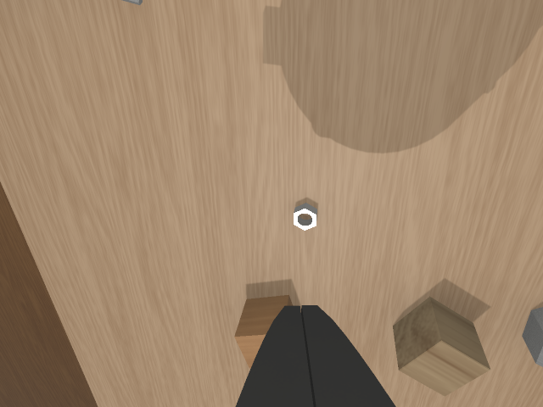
What's the distance to pixel (263,91) from the camera position? Answer in centimeters. About 18.5 cm.
What's the distance to the nut near (305,222) from the camera position? Answer in centimeters. About 21.6 cm.
What's the distance to the block near (257,323) from the camera position? Answer in centimeters. About 23.6 cm.
What's the distance to pixel (199,242) from the camera position? Answer in centimeters. About 24.1 cm.
What's the distance to pixel (322,289) from the camera position? Answer in centimeters. About 24.3 cm.
What's the distance to pixel (166,316) from the camera position? Answer in centimeters. About 28.4 cm.
Estimate how far from the lens pixel (211,321) is. Answer in centimeters. About 27.8 cm.
